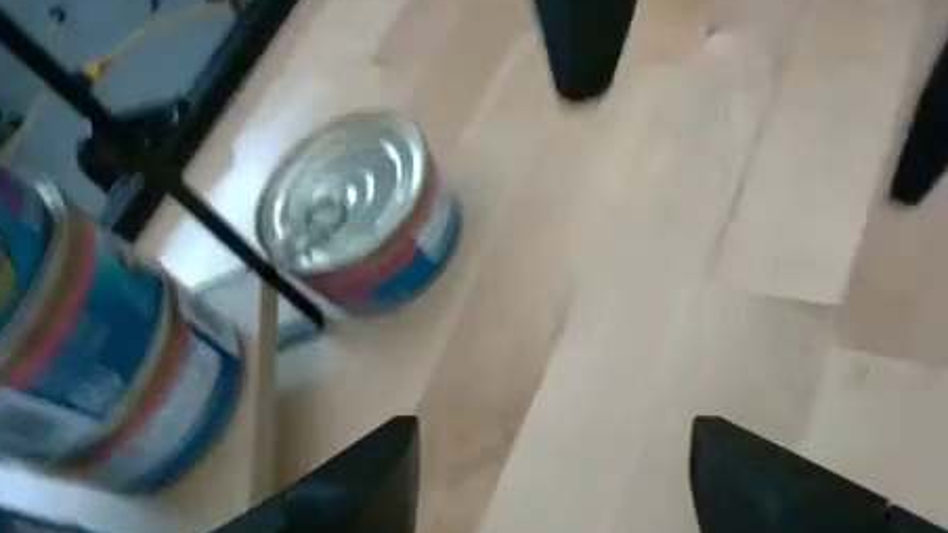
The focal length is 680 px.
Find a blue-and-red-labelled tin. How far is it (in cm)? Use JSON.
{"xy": [357, 206], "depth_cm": 28.8}
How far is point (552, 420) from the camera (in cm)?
25.2
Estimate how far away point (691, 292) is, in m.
0.256
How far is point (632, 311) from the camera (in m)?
0.261
